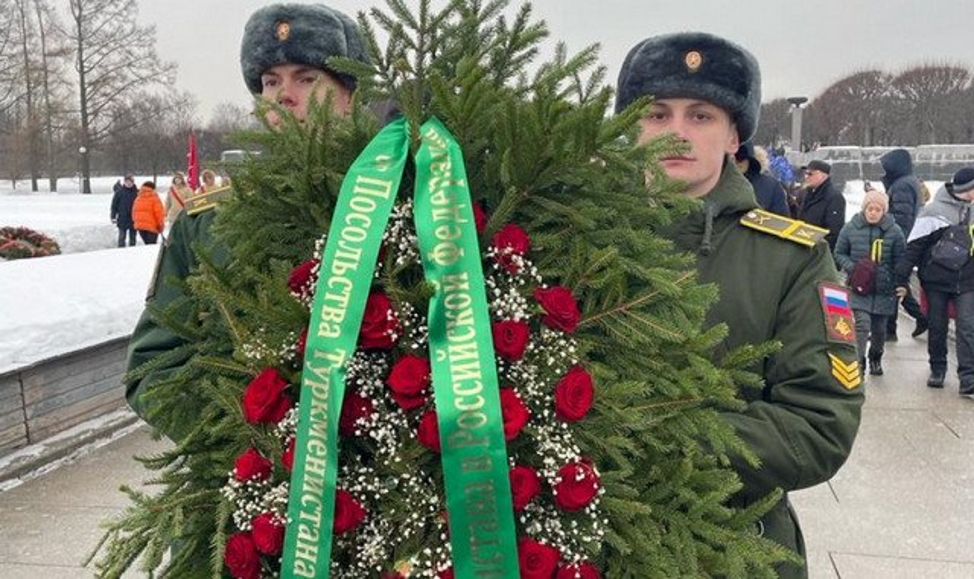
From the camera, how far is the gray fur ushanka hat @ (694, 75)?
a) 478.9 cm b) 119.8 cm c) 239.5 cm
c
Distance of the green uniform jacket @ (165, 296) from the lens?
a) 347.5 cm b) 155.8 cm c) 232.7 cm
c
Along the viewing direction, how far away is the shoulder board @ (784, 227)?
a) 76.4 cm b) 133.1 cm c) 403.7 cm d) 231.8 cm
d
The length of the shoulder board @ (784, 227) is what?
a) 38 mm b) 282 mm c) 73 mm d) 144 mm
d
